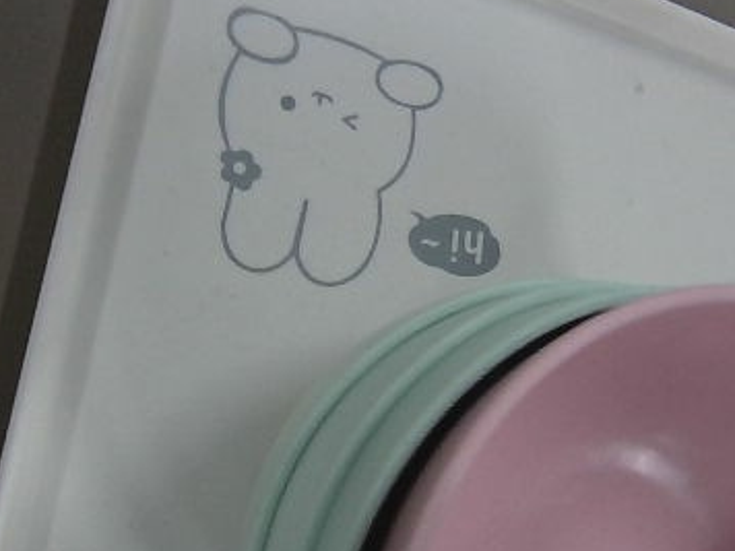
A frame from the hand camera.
[request] Which of the two, point (411, 248) or the pink bowl near (696, 535), is further from the camera?
[reply] Point (411, 248).
[request] Which of the two, point (321, 275) or point (486, 401), is further from the camera?
[reply] Point (321, 275).
[request] Which of the two, point (75, 56) or point (459, 389), is further from the camera?
[reply] Point (75, 56).
[request] Tell me the distance from the viewpoint to point (661, 502).
[reply] 21.0 cm.
[request] Find the distance between point (589, 405) and the camera.
[reply] 19.4 cm.
[request] Using depth, how far is point (589, 405) from the pink bowl near (696, 535)?
[reply] 4.7 cm.
